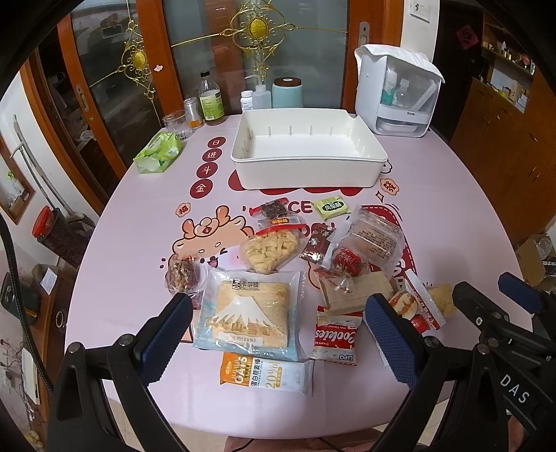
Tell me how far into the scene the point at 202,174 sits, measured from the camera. Its depth is about 49cm.
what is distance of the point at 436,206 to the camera It's 41cm away.
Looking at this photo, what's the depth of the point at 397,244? Close to 32cm.
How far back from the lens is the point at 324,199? It's 40cm away.
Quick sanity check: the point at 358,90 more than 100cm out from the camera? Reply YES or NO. NO
